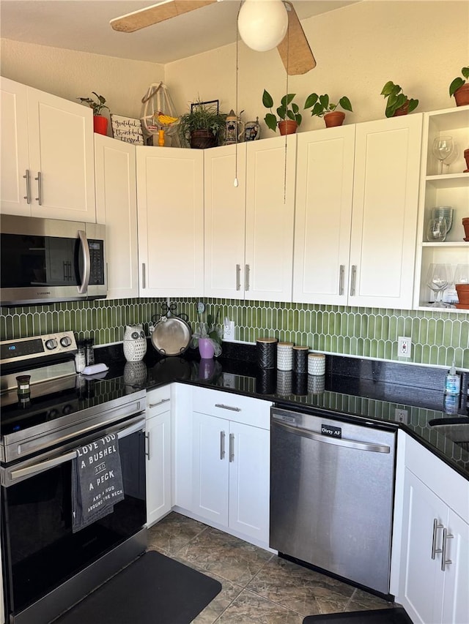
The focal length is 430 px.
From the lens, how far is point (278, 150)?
2471 millimetres

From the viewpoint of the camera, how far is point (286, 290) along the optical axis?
8.30 ft

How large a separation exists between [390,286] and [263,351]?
3.06 ft

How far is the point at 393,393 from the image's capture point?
2.32m

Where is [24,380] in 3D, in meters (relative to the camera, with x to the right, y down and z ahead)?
(-1.02, 0.34, 2.11)

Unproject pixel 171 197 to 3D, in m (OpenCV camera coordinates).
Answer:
(-0.40, -0.73, 2.75)

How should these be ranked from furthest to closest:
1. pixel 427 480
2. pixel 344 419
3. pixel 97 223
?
pixel 97 223, pixel 344 419, pixel 427 480

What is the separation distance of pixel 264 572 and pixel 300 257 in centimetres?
171

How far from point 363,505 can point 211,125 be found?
7.78 ft

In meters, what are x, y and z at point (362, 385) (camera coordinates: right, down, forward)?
(0.73, 0.42, 2.46)

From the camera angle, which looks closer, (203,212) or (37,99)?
(37,99)

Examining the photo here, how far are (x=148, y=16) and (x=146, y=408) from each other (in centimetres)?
182

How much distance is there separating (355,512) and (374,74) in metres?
2.32

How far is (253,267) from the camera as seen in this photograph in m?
2.63

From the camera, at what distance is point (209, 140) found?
2.79 m

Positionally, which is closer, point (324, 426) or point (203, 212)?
point (324, 426)

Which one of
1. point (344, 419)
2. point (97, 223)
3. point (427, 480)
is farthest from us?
point (97, 223)

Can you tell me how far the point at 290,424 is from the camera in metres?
2.19

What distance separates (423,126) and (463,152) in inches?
11.6

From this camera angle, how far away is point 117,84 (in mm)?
2857

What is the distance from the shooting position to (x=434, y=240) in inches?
85.3

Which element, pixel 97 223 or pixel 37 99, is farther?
pixel 97 223

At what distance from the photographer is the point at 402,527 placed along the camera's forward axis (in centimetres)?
192
